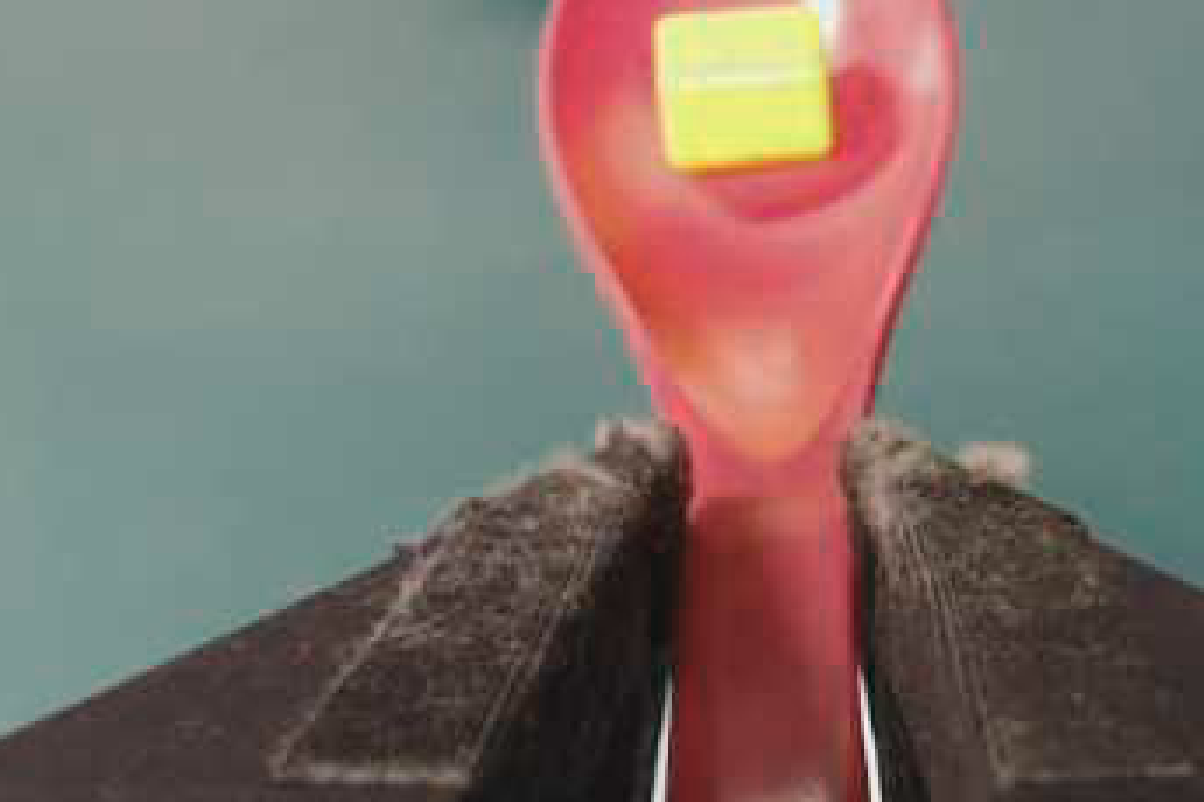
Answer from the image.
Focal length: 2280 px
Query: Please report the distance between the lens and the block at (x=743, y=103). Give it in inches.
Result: Estimated at 8 in.
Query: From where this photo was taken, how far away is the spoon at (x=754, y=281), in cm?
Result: It's roughly 20 cm from the lens.
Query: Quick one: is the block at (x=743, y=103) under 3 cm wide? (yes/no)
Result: Yes
